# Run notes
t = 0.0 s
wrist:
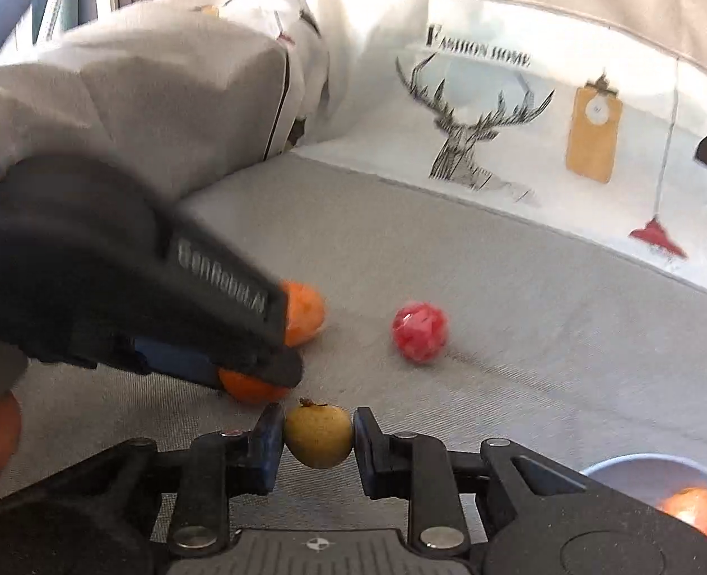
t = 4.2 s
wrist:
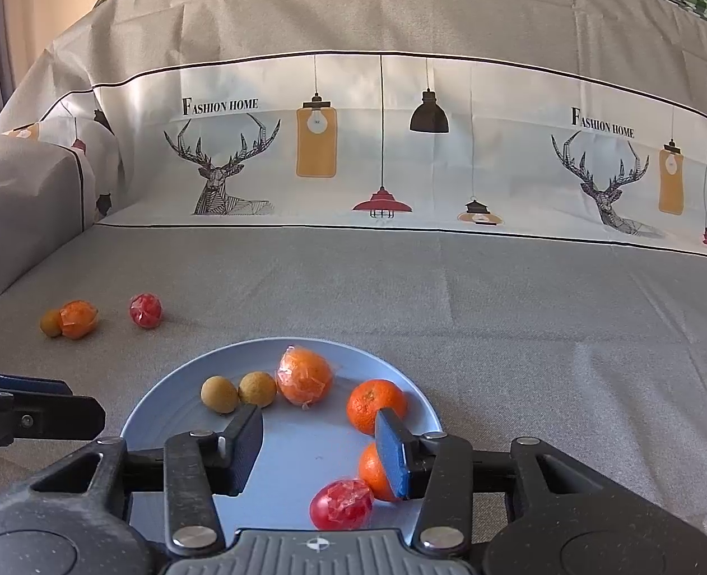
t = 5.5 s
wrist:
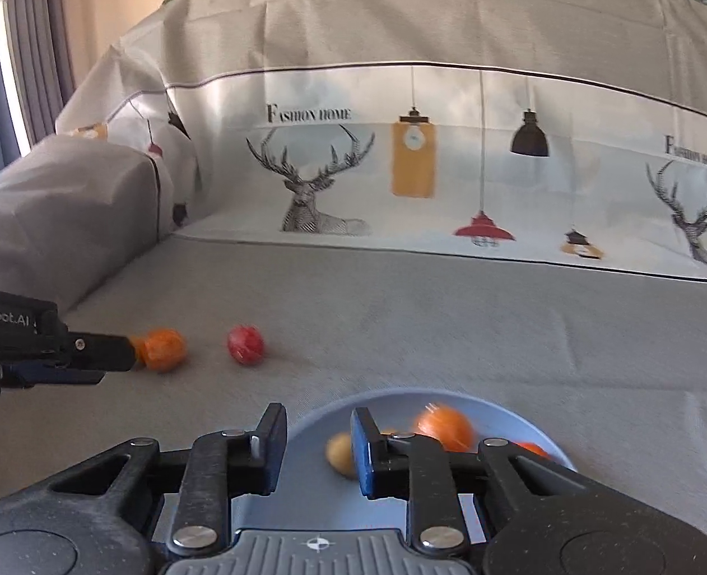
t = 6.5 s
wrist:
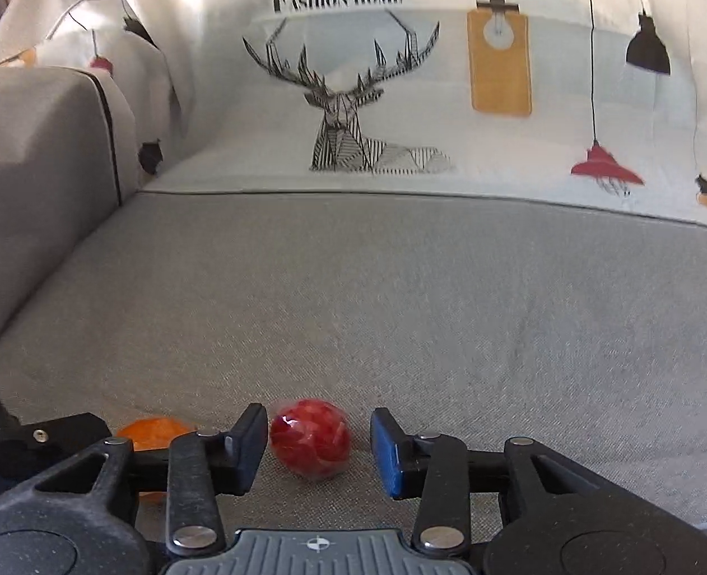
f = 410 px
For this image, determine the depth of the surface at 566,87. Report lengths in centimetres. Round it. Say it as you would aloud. Thirty-four centimetres
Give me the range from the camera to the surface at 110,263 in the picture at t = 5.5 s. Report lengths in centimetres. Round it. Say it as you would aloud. Forty-three centimetres
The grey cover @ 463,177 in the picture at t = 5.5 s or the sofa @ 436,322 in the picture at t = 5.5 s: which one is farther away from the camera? The grey cover
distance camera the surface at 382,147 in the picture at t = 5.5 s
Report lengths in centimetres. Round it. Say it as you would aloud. Fifty-seven centimetres
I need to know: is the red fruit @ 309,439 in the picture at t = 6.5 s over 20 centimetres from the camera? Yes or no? No
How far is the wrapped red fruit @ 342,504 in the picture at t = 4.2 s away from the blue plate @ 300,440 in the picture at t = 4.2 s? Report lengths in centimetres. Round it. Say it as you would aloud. Seven centimetres
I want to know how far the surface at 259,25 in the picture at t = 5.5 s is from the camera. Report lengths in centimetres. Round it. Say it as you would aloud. Fifty-four centimetres
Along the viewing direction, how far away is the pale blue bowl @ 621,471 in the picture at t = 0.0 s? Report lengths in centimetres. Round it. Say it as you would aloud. Fifteen centimetres
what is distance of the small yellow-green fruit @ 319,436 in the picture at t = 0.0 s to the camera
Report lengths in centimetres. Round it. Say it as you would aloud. Twelve centimetres
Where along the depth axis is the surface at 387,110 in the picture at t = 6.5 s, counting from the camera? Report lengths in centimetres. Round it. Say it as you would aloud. Thirty-seven centimetres
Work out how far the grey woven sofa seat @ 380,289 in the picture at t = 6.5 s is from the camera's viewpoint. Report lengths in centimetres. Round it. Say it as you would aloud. Twenty-four centimetres
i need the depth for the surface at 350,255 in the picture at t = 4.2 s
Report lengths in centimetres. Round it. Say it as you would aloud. Forty-seven centimetres
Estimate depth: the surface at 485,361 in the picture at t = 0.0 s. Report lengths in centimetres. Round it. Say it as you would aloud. Twenty-three centimetres
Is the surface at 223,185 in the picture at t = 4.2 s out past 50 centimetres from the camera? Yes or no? Yes
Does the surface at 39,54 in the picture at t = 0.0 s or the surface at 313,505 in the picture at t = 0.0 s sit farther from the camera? The surface at 39,54 in the picture at t = 0.0 s
